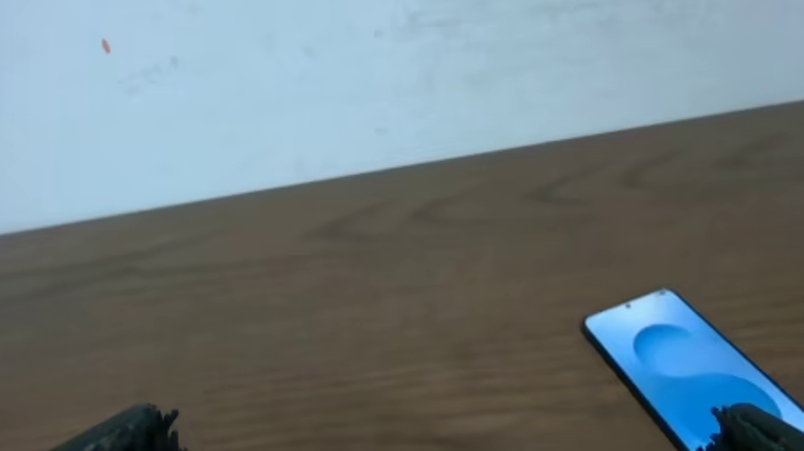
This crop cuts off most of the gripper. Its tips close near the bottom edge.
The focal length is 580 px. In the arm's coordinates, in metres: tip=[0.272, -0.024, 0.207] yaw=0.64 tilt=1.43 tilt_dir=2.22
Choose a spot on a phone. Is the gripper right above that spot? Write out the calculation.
Phone: at (687, 375)
Spot straight below the gripper: below the image
Error right in the image: about 0.139 m
Error up in the image: about 0.183 m
Image right, in the arm's axes = (cos(yaw), sin(yaw)) = (cos(0.64), sin(0.64)) = (0.802, 0.597)
Image up, in the arm's axes = (-sin(yaw), cos(yaw)) = (-0.597, 0.802)
Move = error right * image right + error up * image up = 0.139 * (0.802, 0.597) + 0.183 * (-0.597, 0.802) = (0.002, 0.230) m
Goal = tip + move = (0.272, -0.024) + (0.002, 0.230) = (0.274, 0.206) m
Length of the move = sqrt(0.002^2 + 0.230^2) = 0.230 m
Lined up (within 0.02 m)? 0.230 >= 0.02, so no
